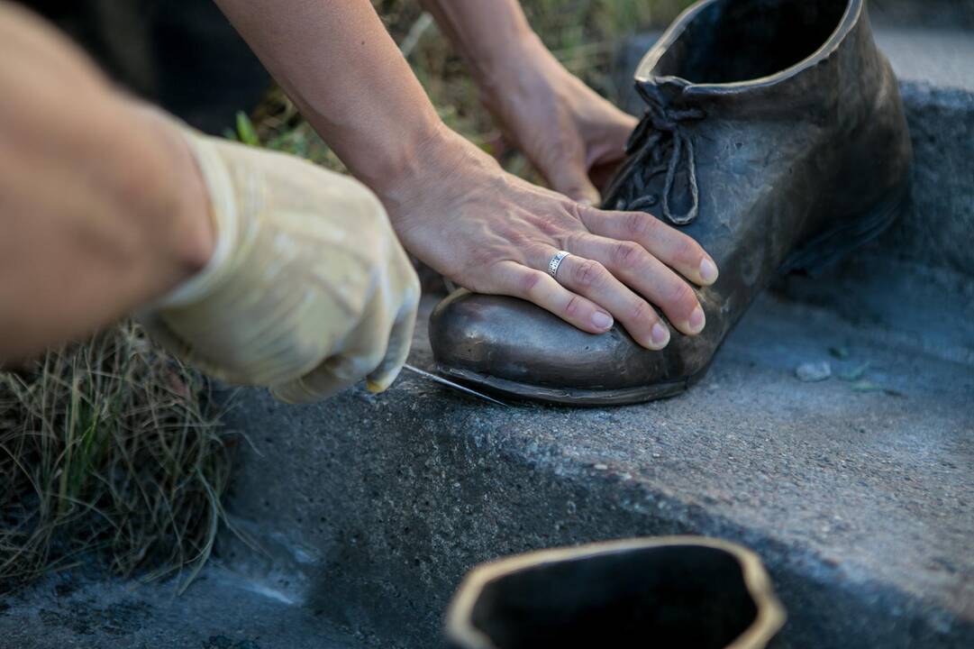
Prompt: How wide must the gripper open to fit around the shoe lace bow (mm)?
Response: Around 41 mm

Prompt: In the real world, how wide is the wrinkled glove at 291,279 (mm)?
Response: Around 107 mm

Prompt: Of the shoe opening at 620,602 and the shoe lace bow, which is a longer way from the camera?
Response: The shoe lace bow

